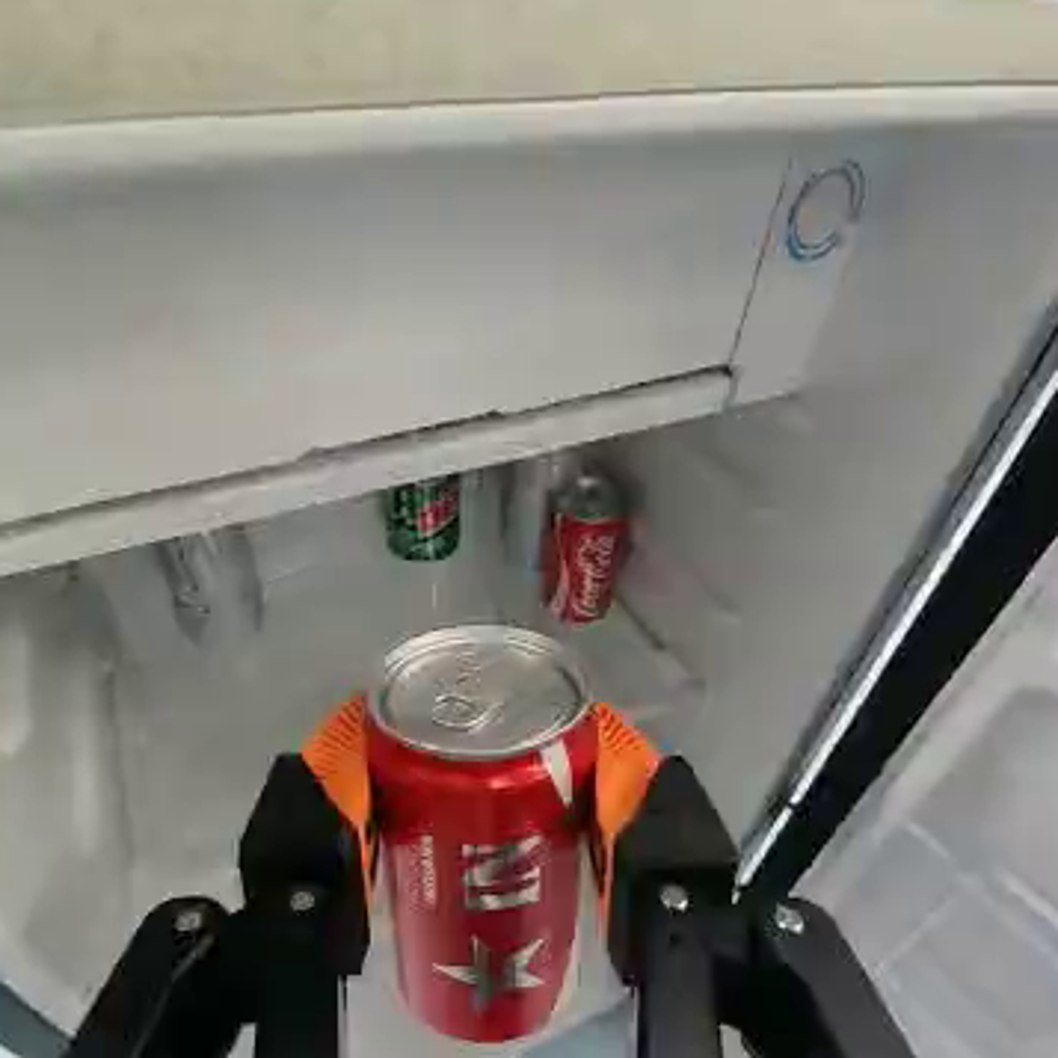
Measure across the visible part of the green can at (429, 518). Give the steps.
Actual size ≈ 6.4 cm
Edge pixels: (383, 518), (460, 518)
Size in pixels = 460 - 383 = 77 px
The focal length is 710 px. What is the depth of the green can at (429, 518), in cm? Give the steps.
Depth = focal length * actual size / size in pixels = 710 * 6.4 / 77 = 59.0 cm
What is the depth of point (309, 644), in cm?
58.0
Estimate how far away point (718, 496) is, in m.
0.44
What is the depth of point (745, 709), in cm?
48.5
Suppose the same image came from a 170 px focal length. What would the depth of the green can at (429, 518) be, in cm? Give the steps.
Depth = focal length * actual size / size in pixels = 170 * 6.4 / 77 = 14.1 cm
